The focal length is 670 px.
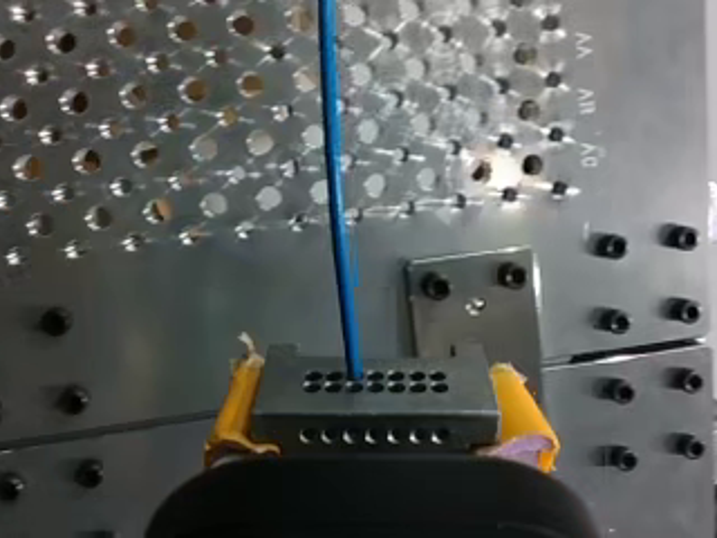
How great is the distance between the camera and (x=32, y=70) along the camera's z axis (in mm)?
232

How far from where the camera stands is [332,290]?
0.257 metres

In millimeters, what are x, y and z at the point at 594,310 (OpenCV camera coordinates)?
(95, 17, 271)

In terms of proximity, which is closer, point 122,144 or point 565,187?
point 122,144

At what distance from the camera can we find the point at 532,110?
0.834ft

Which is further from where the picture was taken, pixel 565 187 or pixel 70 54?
pixel 565 187

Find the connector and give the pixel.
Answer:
[375,393]

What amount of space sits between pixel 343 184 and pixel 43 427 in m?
0.144

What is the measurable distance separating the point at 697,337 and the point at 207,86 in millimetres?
218

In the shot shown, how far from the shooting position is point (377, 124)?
24.9 centimetres

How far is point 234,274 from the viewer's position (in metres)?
0.251

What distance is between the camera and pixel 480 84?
25.0 centimetres

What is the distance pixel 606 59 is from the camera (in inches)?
10.02

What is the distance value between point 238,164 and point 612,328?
15.9 cm

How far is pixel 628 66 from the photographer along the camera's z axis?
256 mm

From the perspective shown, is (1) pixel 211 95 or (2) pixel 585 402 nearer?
(1) pixel 211 95

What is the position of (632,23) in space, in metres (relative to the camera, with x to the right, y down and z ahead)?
(0.102, -0.091, 0.254)

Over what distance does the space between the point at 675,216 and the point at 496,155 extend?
78mm
